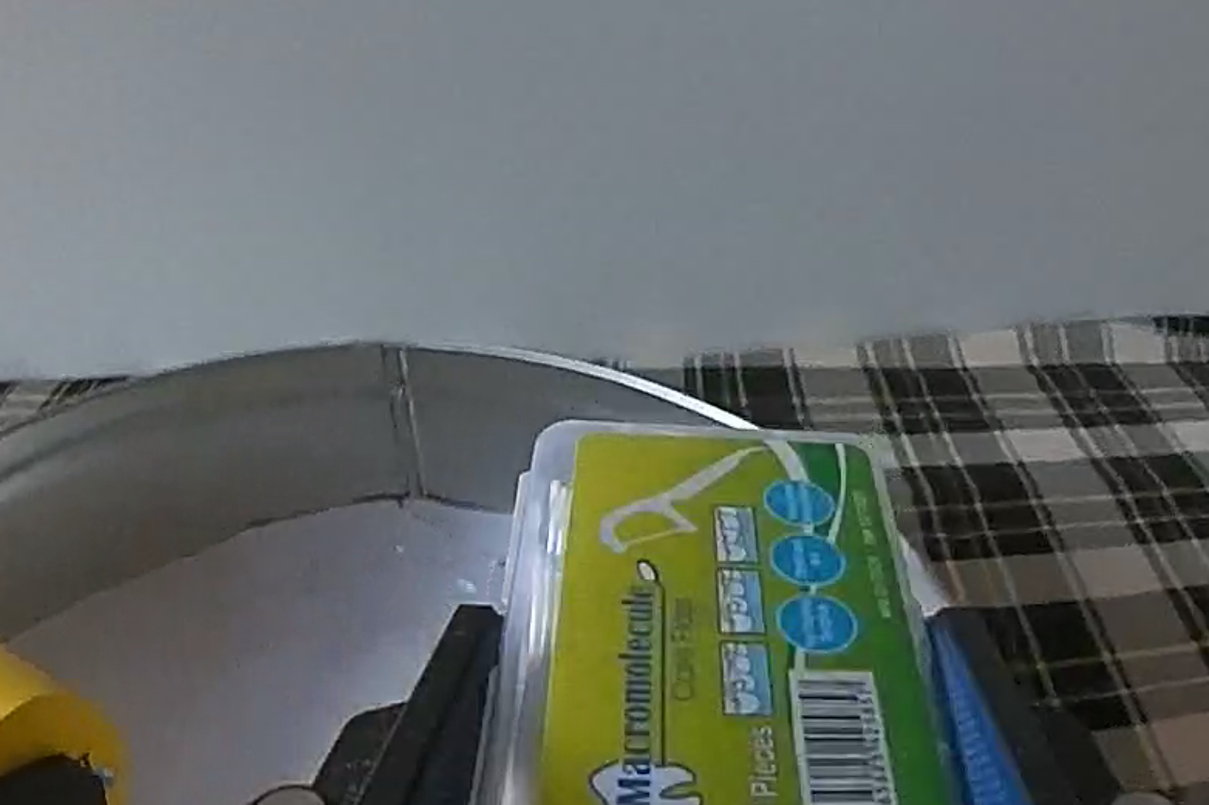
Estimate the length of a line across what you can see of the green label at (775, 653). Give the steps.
Physical size ≈ 4.1 cm
Endpoints: (552, 653), (916, 653)
Size in pixels = 916 - 552 = 364 px
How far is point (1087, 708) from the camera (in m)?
0.216
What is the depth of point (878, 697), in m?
0.098
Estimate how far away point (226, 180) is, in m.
0.329
